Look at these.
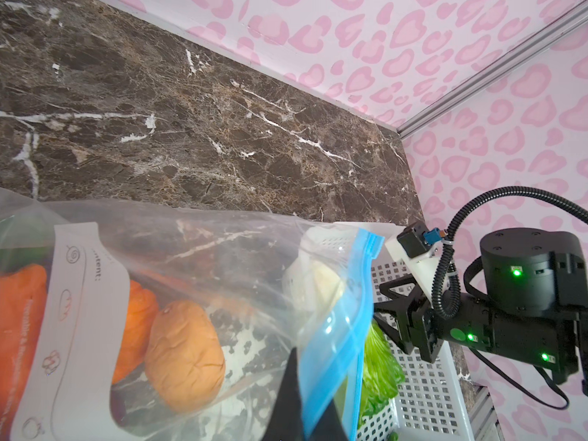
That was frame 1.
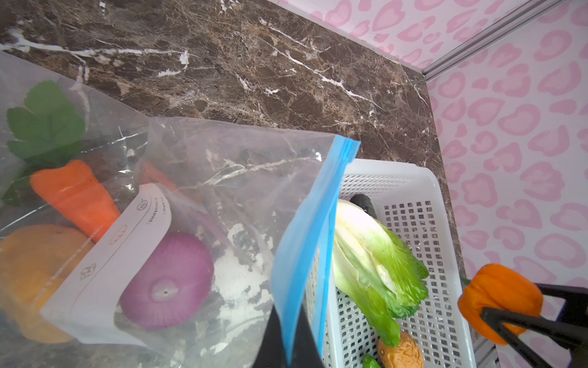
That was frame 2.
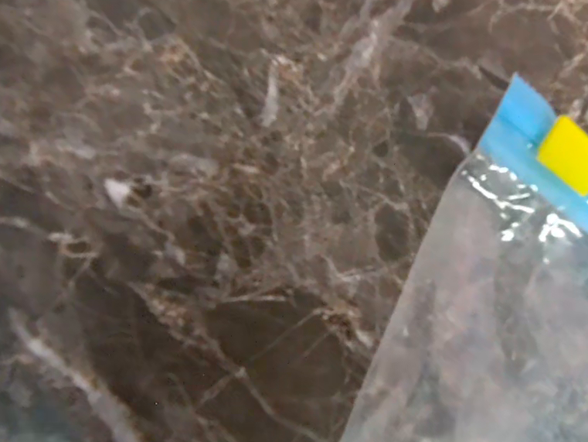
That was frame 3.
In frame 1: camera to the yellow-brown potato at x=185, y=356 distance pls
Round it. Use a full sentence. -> The picture puts the yellow-brown potato at x=185, y=356 at a depth of 7in.
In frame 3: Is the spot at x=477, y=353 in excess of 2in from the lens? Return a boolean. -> True
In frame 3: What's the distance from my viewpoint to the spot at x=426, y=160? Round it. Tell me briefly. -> The spot at x=426, y=160 appears at a camera distance of 4in.
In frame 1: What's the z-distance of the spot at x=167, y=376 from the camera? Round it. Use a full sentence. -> Seen from the camera, the spot at x=167, y=376 lies at a depth of 7in.
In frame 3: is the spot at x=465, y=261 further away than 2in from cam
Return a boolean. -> True
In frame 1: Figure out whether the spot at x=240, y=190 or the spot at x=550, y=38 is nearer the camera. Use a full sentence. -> Between the spot at x=550, y=38 and the spot at x=240, y=190, the one that comes first in depth is the spot at x=240, y=190.
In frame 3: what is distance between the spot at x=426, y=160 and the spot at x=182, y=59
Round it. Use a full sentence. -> A straight line from the spot at x=426, y=160 to the spot at x=182, y=59 would be 2in long.
